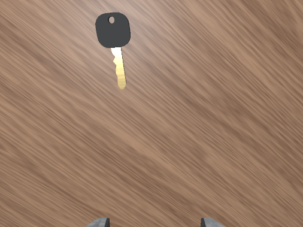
Could you estimate how far the key at column 114, row 39 is from the camera?
A: 6 cm
B: 21 cm
C: 9 cm
D: 14 cm
=> D
Say the depth of the point at column 51, row 54.
A: 7 cm
B: 3 cm
C: 2 cm
D: 14 cm
=> D
The point at column 68, row 200 nearer to the lens than the point at column 239, row 116?
A: Yes
B: No
=> B
Distance of the key at column 114, row 39 relative to the point at column 186, row 119?
A: 12 cm
B: 7 cm
=> B
What's the camera's distance to the point at column 301, row 180?
A: 17 cm
B: 46 cm
C: 75 cm
D: 28 cm
=> A
What distance is there between the point at column 301, row 180 and the point at column 51, row 54?
A: 29 cm
B: 20 cm
=> B
Give the depth of the point at column 301, row 47 relative to the camera.
A: 14 cm
B: 30 cm
=> A
